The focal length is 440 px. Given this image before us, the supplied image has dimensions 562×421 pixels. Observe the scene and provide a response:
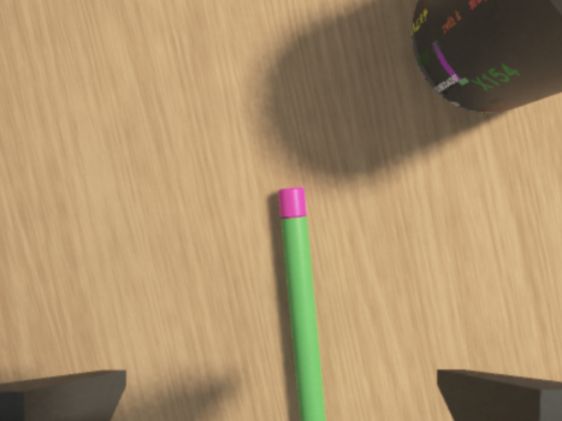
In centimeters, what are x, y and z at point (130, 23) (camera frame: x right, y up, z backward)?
(-6.9, 8.6, -20.5)

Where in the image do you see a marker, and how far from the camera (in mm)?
(302, 307), 200 mm

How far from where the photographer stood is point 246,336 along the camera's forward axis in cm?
21.2

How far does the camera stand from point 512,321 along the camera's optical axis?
216 mm

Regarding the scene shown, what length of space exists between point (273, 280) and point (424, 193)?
0.08 meters

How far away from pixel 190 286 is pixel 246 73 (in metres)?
0.10

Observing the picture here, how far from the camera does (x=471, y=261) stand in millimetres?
214

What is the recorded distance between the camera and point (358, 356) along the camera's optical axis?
0.21 meters

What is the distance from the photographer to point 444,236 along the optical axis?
213 mm

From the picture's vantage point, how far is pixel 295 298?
201 mm

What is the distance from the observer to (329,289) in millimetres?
213

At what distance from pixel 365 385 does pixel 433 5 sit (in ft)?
0.57

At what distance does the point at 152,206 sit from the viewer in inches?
8.22

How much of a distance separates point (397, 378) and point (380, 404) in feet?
0.05

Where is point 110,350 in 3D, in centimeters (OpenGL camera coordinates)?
(-8.2, -6.7, -21.1)
